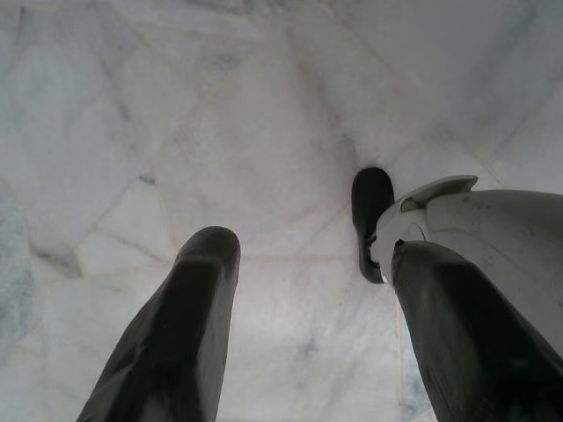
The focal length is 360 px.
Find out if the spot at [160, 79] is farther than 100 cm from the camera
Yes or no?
No

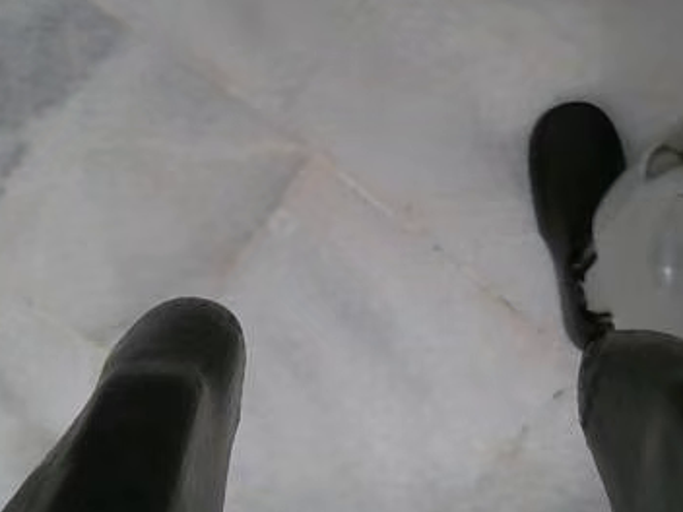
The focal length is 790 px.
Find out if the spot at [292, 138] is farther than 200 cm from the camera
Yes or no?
No

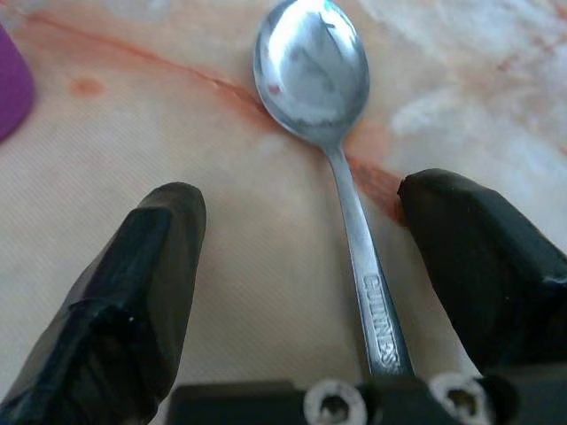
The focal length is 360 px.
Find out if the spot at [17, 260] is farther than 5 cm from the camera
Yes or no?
Yes

